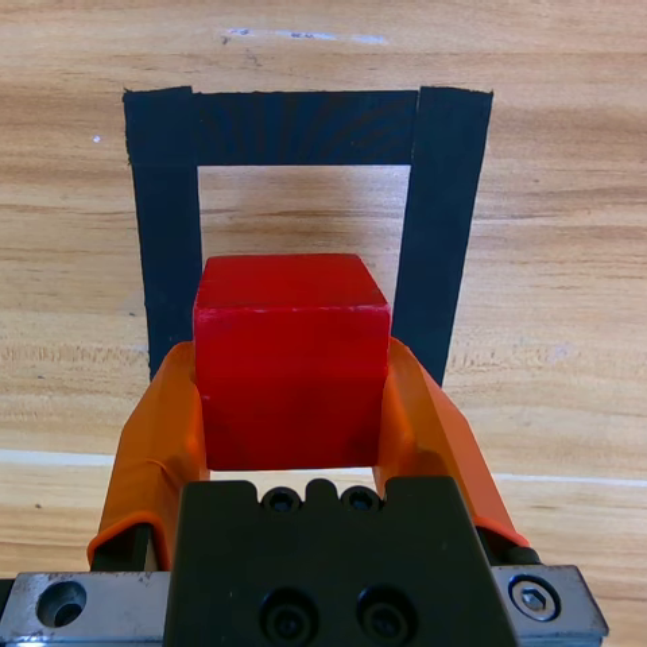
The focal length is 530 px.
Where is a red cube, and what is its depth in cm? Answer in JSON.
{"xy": [290, 329], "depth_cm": 10.6}
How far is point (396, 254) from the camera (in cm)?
16.4
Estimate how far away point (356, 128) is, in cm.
15.0
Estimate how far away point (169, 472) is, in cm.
9.7
